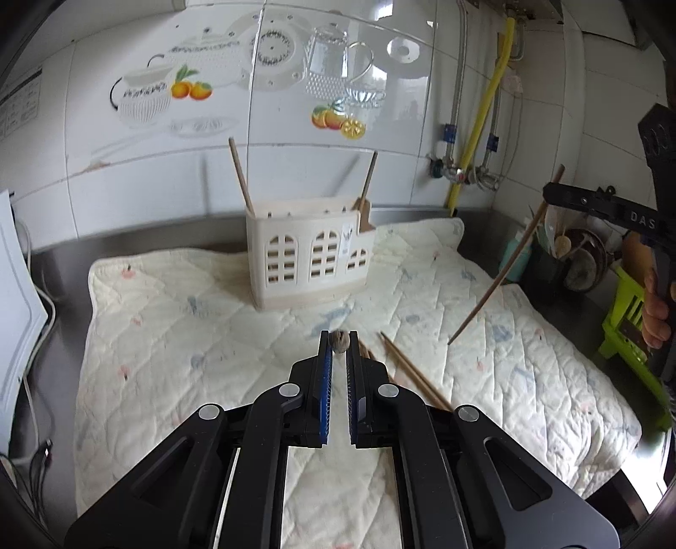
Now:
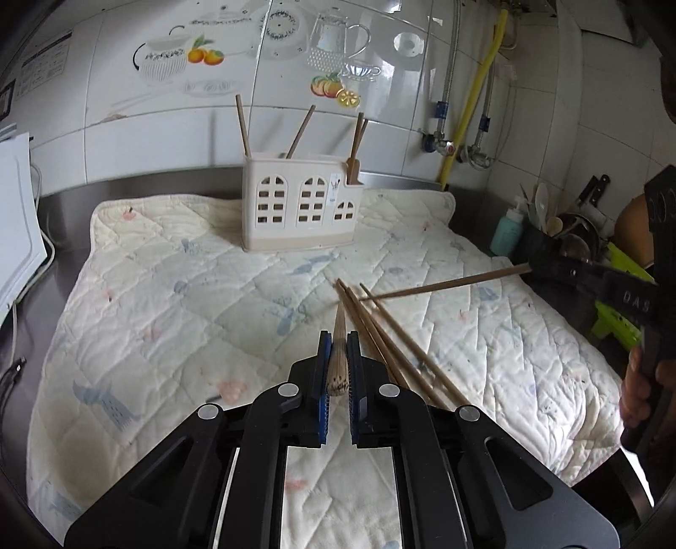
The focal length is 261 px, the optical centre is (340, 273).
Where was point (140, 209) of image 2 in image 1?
[139, 266]
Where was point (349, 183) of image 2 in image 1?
[361, 230]
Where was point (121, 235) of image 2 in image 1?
[123, 294]
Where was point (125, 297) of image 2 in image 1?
[141, 374]
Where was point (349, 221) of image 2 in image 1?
[362, 268]
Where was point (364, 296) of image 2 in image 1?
[385, 352]
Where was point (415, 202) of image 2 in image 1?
[424, 232]
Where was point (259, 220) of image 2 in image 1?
[269, 280]
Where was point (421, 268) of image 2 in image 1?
[436, 311]
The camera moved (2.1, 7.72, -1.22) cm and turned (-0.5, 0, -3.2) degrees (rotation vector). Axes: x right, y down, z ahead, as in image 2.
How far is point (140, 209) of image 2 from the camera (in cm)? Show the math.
Match in image 1: (139, 266)
Lens distortion: too large to triangulate
Estimated depth ~ 33.6 cm
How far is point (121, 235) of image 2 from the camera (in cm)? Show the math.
Match in image 1: (123, 294)
Lens distortion: too large to triangulate
Estimated depth ~ 32.9 cm
